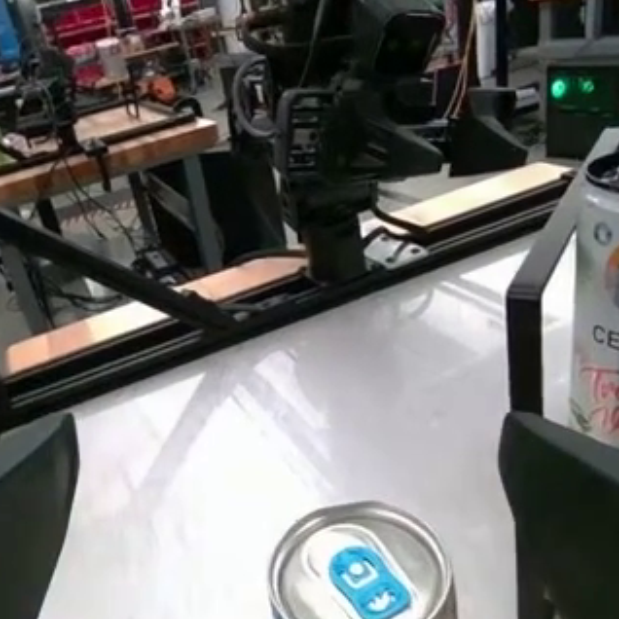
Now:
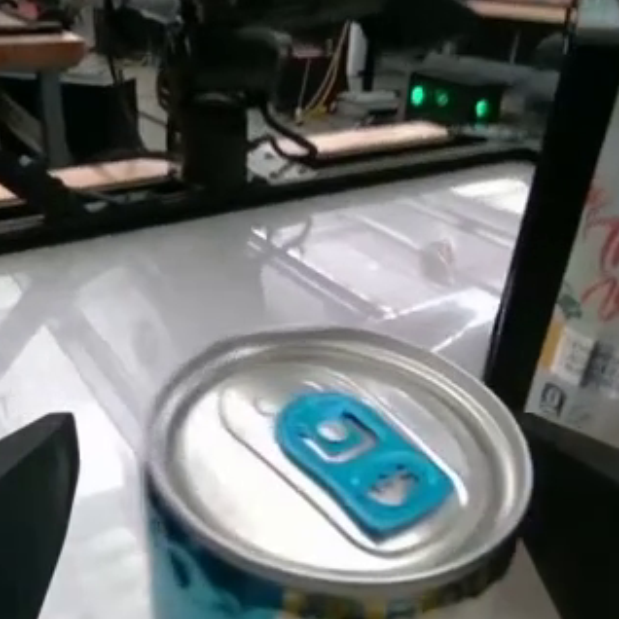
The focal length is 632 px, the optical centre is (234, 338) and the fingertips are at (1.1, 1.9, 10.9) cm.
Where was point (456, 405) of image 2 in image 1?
[423, 539]
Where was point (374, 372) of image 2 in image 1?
[383, 524]
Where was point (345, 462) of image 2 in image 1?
[360, 586]
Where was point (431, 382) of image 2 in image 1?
[412, 527]
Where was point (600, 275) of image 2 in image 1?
[596, 404]
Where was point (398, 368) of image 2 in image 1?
[395, 520]
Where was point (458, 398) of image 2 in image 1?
[424, 535]
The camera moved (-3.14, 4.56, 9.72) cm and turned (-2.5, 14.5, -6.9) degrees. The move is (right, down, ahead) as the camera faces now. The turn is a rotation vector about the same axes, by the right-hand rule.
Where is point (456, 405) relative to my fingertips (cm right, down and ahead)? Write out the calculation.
Same point in image 1: (423, 539)
Lens distortion: small
Without the rotation = (423, 539) rotated by (2.5, -14.5, 6.9) degrees = (234, 513)
Shift in x = 234 - 456 = -222 px
Pixels from centre = 234 - 234 = 0 px
Depth = (focal length * move right - pixels from centre * move ahead) / shift = (632 * (-3.14) - 0 * 9.72) / (-222) = (-1984.48 - 0) / (-222) = -1984.48 / (-222) = 8.9 cm
Right of the camera = (x - centre x) * depth / focal length = (456 - 234) * 8.9 / 632 = 3.1 cm
Down from the camera = (y - centre y) * depth / focal length = (405 - 338) * 8.9 / 632 = 0.9 cm
From the fingertips = (right, down, depth) - fingertips = (3.1, 0.9, 8.9) - (1.1, 1.9, 10.9) = (2.0, -1.0, -2.0) cm
Would closing now pinch that exact spot? maybe
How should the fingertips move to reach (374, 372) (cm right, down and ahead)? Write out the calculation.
Same point in image 1: (383, 524)
Lens distortion: small
Without the rotation = (383, 524) rotated by (2.5, -14.5, 6.9) degrees = (199, 497)
Shift in x = 199 - 374 = -175 px
Pixels from centre = 199 - 234 = -35 px
Depth = (focal length * move right - pixels from centre * move ahead) / shift = (632 * (-3.14) - (-35) * 9.72) / (-175) = (-1984.48 - (-340.2)) / (-175) = -1644.28 / (-175) = 9.4 cm
Right of the camera = (x - centre x) * depth / focal length = (374 - 234) * 9.4 / 632 = 2.1 cm
Down from the camera = (y - centre y) * depth / focal length = (372 - 338) * 9.4 / 632 = 0.5 cm
From the fingertips = (right, down, depth) - fingertips = (2.1, 0.5, 9.4) - (1.1, 1.9, 10.9) = (1.0, -1.4, -1.5) cm
Would closing now pinch that exact spot? no
